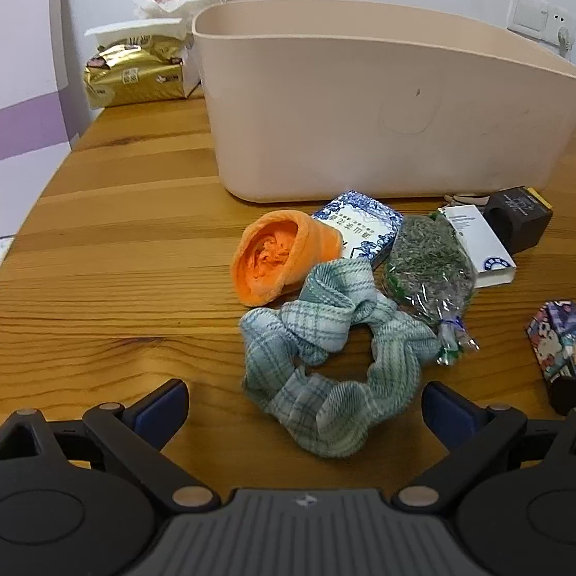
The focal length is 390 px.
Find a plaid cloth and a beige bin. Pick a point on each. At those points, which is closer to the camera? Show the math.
Plaid cloth: at (330, 417), depth ≈ 14.1 cm
Beige bin: at (327, 98), depth ≈ 18.8 cm
Comparison: 14.1 < 18.8
Closer to the camera: plaid cloth
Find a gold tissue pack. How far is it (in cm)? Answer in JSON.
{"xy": [141, 61], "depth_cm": 36.5}
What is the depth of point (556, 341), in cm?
16.9
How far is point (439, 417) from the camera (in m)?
0.12
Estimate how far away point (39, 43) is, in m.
0.39
